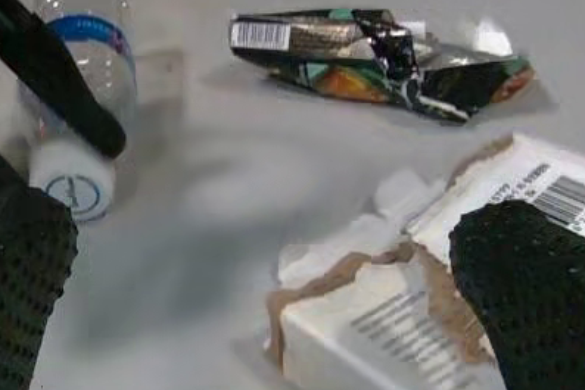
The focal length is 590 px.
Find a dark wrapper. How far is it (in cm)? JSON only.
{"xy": [349, 55], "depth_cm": 26.2}
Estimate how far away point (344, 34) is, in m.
0.26
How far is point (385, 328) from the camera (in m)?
0.14
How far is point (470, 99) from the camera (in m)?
0.24
